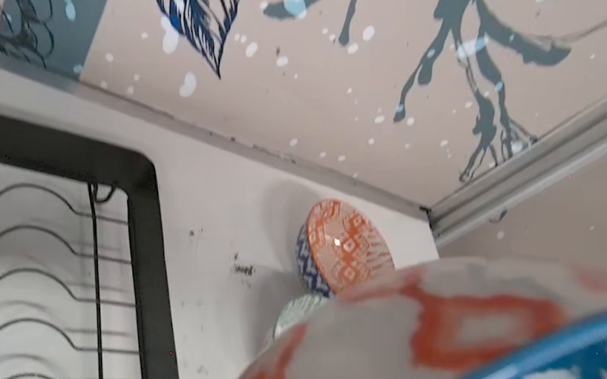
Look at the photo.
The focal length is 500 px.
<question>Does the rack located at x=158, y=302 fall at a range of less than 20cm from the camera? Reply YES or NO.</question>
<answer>NO</answer>
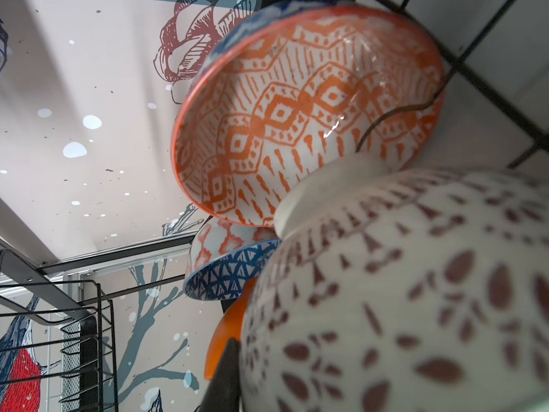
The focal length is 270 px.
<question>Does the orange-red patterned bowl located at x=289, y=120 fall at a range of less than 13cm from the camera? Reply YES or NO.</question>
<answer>NO</answer>
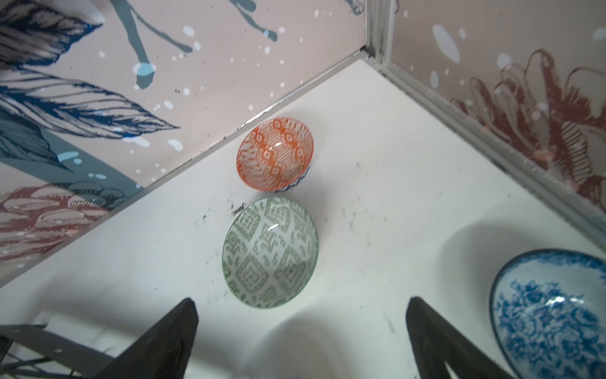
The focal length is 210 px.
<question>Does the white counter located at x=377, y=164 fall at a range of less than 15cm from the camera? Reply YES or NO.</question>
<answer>NO</answer>
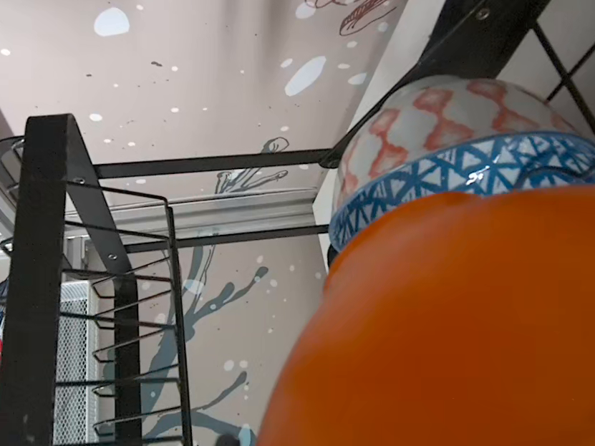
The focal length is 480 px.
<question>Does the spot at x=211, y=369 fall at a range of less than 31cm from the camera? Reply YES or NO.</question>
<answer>NO</answer>
